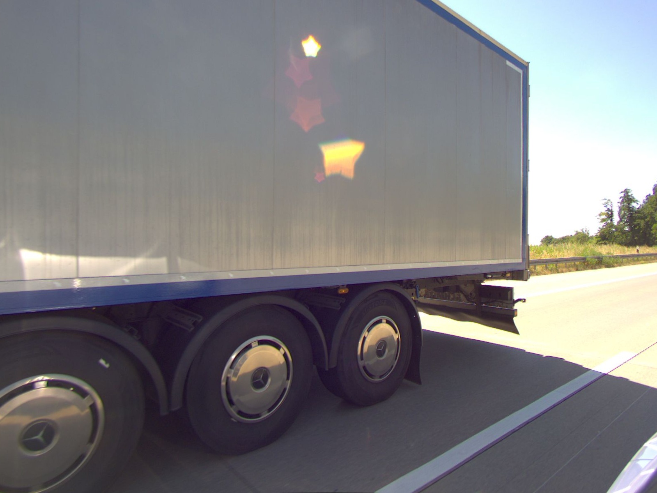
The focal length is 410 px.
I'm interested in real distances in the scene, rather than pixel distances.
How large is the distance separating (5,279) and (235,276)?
1.18 meters

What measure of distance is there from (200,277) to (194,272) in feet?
0.21

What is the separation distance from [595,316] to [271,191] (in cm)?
792

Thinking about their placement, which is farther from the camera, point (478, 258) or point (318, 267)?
point (478, 258)

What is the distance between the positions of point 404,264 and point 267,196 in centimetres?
146

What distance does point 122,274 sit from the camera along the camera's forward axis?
2.17 m

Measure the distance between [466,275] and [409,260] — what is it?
174cm

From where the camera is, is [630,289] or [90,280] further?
[630,289]

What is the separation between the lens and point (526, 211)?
5658mm

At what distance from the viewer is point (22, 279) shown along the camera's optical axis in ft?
6.37

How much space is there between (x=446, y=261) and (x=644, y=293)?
10.8 metres

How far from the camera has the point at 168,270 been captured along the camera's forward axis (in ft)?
7.70

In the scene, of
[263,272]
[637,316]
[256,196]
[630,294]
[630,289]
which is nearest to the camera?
[263,272]

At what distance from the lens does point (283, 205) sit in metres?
3.19

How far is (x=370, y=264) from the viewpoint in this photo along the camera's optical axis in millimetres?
3409

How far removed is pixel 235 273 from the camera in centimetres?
263

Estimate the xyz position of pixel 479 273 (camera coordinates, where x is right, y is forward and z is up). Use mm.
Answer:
(2066, 5556, -356)

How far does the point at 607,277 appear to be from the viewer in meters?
17.4

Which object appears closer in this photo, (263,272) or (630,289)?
(263,272)

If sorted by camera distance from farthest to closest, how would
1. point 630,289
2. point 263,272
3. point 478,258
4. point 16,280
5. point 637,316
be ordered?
point 630,289, point 637,316, point 478,258, point 263,272, point 16,280

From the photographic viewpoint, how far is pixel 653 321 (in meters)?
7.58

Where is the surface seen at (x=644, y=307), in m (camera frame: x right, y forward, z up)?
(7.26, 9.32, -1.34)

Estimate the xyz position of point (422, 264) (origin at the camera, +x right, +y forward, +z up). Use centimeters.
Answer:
(93, 402, -17)
